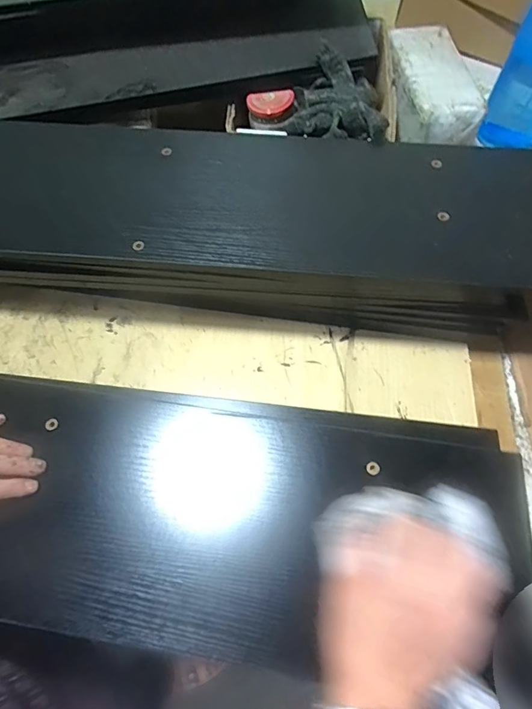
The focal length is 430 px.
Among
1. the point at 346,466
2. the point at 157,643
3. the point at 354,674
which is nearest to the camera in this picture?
the point at 354,674

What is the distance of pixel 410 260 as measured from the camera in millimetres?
474

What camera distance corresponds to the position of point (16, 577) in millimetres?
383

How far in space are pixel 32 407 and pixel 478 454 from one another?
0.462m

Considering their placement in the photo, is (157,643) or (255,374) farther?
(255,374)

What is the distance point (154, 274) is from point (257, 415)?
20.2 cm

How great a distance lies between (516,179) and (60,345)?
0.588m

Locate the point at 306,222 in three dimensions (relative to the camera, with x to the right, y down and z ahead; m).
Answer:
(0.045, -0.148, 0.476)

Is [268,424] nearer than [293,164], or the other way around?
[268,424]

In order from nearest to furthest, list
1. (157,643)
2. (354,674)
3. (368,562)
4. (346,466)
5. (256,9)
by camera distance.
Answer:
(354,674)
(368,562)
(157,643)
(346,466)
(256,9)

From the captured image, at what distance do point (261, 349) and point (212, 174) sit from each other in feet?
0.717

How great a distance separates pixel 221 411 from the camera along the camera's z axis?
0.446 metres

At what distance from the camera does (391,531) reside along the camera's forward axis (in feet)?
1.051

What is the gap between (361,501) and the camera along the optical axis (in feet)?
1.177

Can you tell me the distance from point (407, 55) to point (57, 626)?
2.759 feet

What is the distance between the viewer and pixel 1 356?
53.7 centimetres

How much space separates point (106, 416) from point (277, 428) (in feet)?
0.597

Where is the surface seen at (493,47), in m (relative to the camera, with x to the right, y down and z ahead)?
(0.510, -0.687, 0.954)

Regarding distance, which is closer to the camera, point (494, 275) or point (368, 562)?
point (368, 562)

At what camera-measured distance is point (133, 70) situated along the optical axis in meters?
0.622

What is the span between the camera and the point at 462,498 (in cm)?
36.3

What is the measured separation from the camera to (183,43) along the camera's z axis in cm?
61.3

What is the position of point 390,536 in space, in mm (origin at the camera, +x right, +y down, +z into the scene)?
(93, 136, 318)
